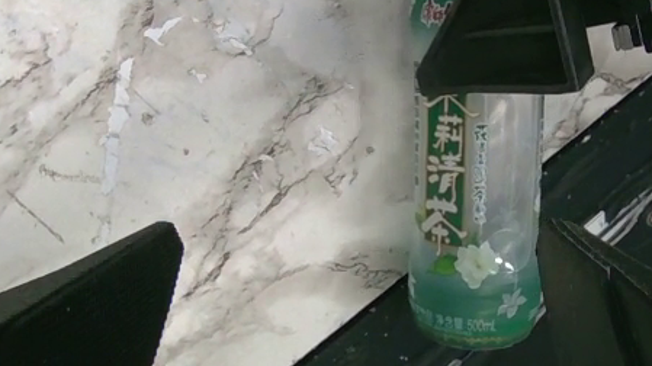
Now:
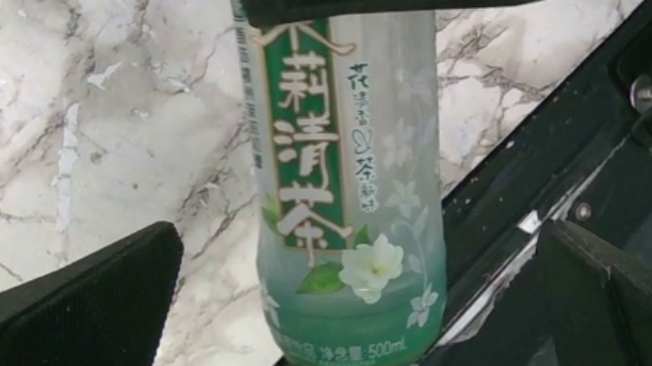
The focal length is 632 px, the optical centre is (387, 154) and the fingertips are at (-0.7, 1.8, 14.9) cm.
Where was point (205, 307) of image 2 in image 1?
[248, 283]
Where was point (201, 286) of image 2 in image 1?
[245, 263]
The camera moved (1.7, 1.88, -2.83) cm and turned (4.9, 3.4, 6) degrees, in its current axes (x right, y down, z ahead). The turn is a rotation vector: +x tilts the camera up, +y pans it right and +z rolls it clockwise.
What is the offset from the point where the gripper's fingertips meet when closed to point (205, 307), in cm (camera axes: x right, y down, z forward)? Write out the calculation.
In image 1: (248, 283)
Lens distortion: small
Without the rotation = (248, 283) rotated by (-4.9, -3.4, -6) degrees = (222, 359)
Disparity in y = 359 - 307 = 52 px
Pixels from centre = 359 - 154 = 205 px
Depth = (focal length * move down - pixels from centre * move ahead) / disparity = (632 * 1.88 - 205 * (-2.83)) / 52 = (1188.16 - (-580.15)) / 52 = 1768.31 / 52 = 34.0 cm
Right of the camera = (x - centre x) * depth / focal length = (205 - 387) * 34.0 / 632 = -9.8 cm
Down from the camera = (y - centre y) * depth / focal length = (307 - 154) * 34.0 / 632 = 8.2 cm
Offset = (right, down, depth) - fingertips = (-9.8, 8.2, 34.0) - (-0.7, 1.8, 14.9) = (-9.1, 6.4, 19.1) cm
Would closing now pinch that exact spot? no
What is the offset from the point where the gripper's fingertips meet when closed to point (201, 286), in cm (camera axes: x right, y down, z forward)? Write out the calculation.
In image 1: (245, 263)
Lens distortion: small
Without the rotation = (245, 263) rotated by (-4.9, -3.4, -6) degrees = (217, 339)
Disparity in y = 339 - 286 = 53 px
Pixels from centre = 339 - 154 = 185 px
Depth = (focal length * move down - pixels from centre * move ahead) / disparity = (632 * 1.88 - 185 * (-2.83)) / 53 = (1188.16 - (-523.55)) / 53 = 1711.71 / 53 = 32.3 cm
Right of the camera = (x - centre x) * depth / focal length = (201 - 387) * 32.3 / 632 = -9.5 cm
Down from the camera = (y - centre y) * depth / focal length = (286 - 154) * 32.3 / 632 = 6.7 cm
Offset = (right, down, depth) - fingertips = (-9.5, 6.7, 32.3) - (-0.7, 1.8, 14.9) = (-8.8, 4.9, 17.4) cm
Would closing now pinch that exact spot? no
